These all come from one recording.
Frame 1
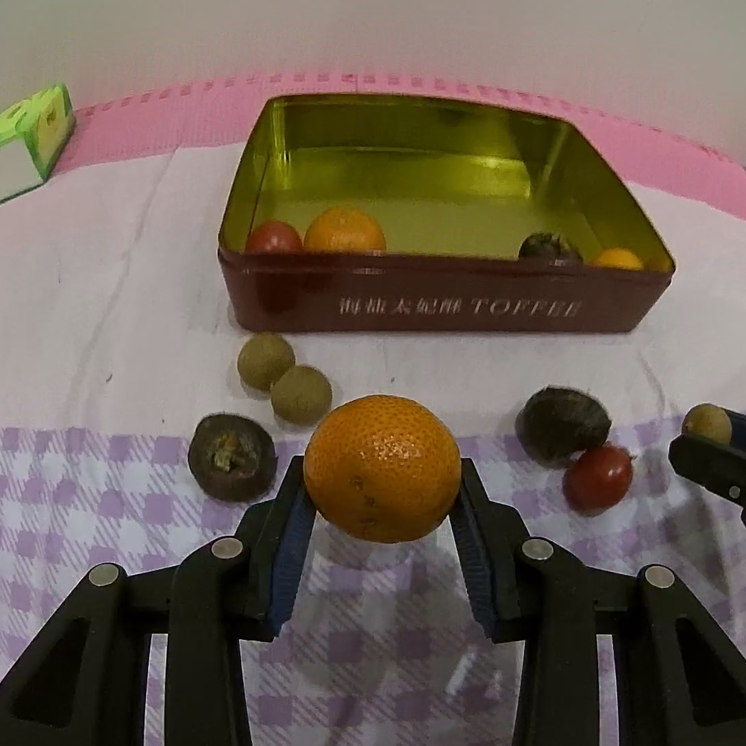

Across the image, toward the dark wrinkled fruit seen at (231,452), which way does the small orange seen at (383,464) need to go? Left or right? Left.
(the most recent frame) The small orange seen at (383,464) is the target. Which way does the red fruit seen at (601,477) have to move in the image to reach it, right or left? Left.
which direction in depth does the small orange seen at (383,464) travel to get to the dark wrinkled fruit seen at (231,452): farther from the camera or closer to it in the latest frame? Farther.
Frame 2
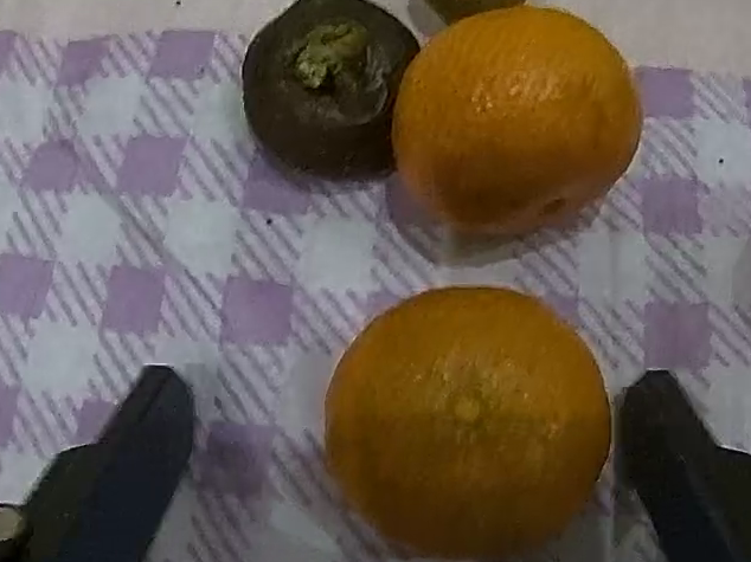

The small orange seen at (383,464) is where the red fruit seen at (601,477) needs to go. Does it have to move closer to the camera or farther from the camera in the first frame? Closer.
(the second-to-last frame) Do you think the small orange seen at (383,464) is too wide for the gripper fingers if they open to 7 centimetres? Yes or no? No.
